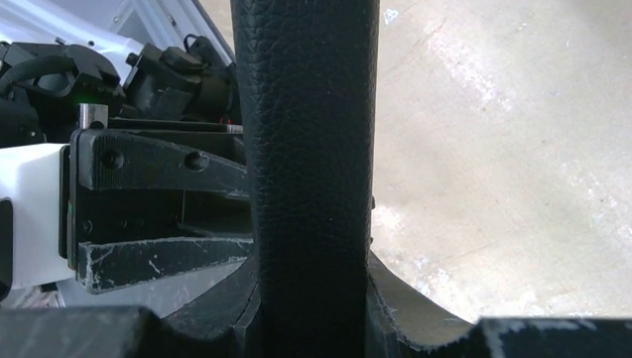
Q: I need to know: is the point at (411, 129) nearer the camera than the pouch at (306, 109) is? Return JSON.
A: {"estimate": false}
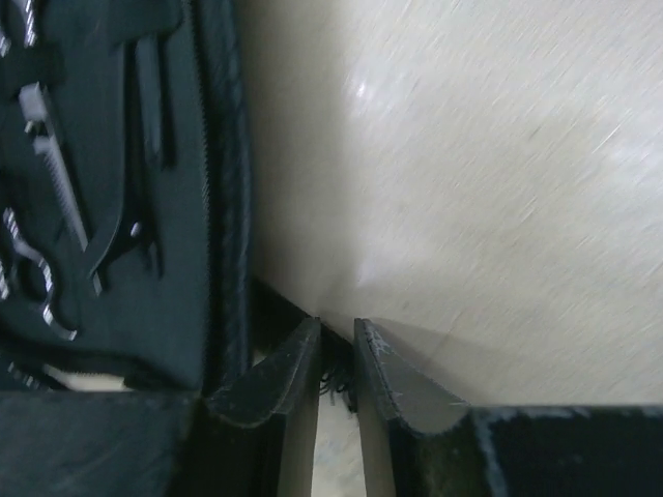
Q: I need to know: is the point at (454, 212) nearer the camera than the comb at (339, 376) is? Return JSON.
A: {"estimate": true}
